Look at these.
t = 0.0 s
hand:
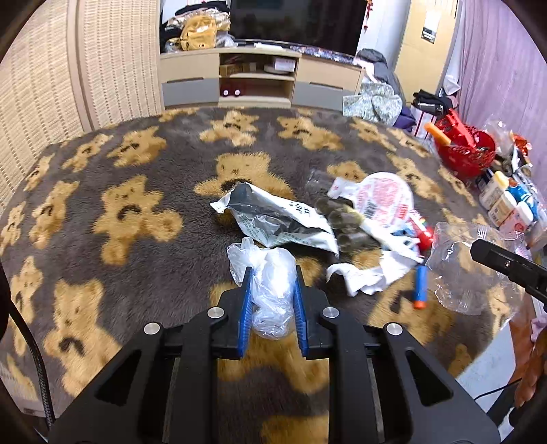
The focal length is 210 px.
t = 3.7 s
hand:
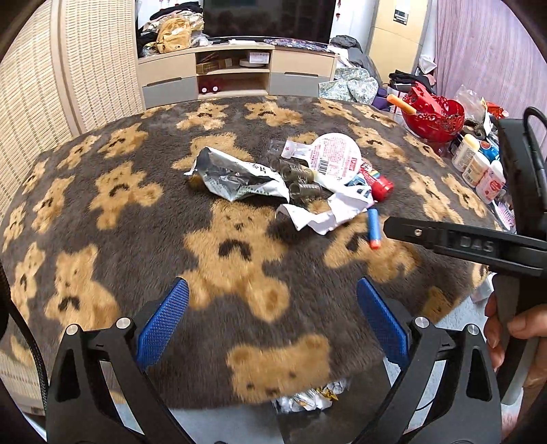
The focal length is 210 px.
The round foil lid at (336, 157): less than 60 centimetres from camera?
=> yes
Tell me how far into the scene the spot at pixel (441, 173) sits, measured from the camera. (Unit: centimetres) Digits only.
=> 32.9
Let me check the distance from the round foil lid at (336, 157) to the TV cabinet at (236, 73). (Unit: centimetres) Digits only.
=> 143.4
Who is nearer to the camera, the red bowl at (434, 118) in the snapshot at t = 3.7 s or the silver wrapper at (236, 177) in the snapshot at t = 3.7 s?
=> silver wrapper
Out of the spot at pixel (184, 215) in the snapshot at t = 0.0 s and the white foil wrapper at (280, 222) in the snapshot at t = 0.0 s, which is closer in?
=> white foil wrapper at (280, 222) in the snapshot at t = 0.0 s
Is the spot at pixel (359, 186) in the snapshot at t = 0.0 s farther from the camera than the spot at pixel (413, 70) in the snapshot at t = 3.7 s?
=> no
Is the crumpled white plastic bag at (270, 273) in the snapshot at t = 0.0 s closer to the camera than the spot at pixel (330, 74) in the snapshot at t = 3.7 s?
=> yes
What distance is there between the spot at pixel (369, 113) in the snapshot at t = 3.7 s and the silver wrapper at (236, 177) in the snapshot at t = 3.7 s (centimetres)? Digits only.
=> 46.0
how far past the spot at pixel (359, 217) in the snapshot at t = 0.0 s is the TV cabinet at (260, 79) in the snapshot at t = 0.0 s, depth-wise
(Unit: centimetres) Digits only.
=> 103.5
